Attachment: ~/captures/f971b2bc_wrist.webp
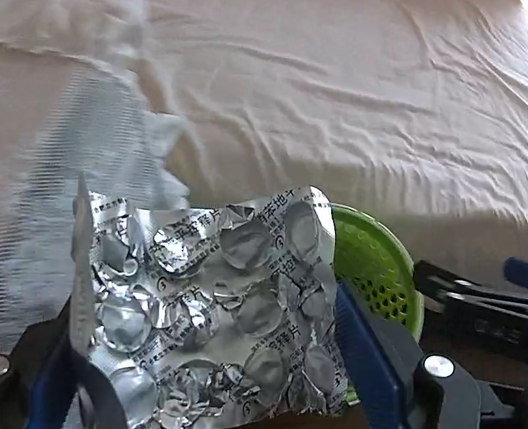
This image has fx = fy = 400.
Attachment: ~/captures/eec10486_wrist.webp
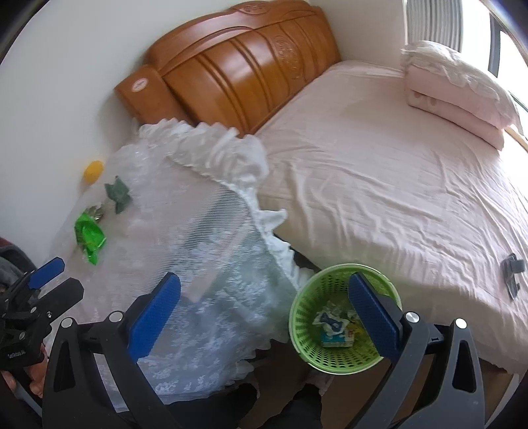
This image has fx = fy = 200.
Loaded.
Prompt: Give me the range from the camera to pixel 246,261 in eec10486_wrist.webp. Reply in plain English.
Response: The camera is separated from pixel 246,261 in eec10486_wrist.webp by 348 millimetres.

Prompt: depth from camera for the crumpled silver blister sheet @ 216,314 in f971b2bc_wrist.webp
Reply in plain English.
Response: The image puts the crumpled silver blister sheet @ 216,314 in f971b2bc_wrist.webp at a depth of 119 millimetres.

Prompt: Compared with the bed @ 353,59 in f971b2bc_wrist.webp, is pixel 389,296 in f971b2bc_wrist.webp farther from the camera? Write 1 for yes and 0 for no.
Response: 0

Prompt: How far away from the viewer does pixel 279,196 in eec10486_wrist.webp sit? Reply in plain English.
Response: Along the camera's viewing axis, pixel 279,196 in eec10486_wrist.webp is 642 millimetres out.

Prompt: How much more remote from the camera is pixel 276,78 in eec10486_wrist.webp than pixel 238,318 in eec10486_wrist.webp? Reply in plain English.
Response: Behind pixel 238,318 in eec10486_wrist.webp, at a greater camera distance, sits pixel 276,78 in eec10486_wrist.webp, by 405 millimetres.

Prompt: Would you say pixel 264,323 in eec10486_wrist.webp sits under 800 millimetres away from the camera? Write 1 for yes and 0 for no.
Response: 1

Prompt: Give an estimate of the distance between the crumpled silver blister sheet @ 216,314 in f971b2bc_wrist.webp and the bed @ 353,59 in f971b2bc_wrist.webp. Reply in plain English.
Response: Going straight from the crumpled silver blister sheet @ 216,314 in f971b2bc_wrist.webp to the bed @ 353,59 in f971b2bc_wrist.webp covers 706 millimetres.

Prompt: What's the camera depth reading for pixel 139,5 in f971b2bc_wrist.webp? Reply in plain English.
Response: The camera sees pixel 139,5 in f971b2bc_wrist.webp at a depth of 281 millimetres.

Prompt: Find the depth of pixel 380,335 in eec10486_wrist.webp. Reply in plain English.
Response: The estimated depth of pixel 380,335 in eec10486_wrist.webp from the camera is 69 millimetres.

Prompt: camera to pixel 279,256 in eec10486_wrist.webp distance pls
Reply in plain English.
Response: The depth of pixel 279,256 in eec10486_wrist.webp is 418 millimetres.

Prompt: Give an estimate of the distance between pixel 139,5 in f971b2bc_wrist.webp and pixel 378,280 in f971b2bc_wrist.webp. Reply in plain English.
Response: The distance of pixel 139,5 in f971b2bc_wrist.webp from pixel 378,280 in f971b2bc_wrist.webp is about 496 millimetres.

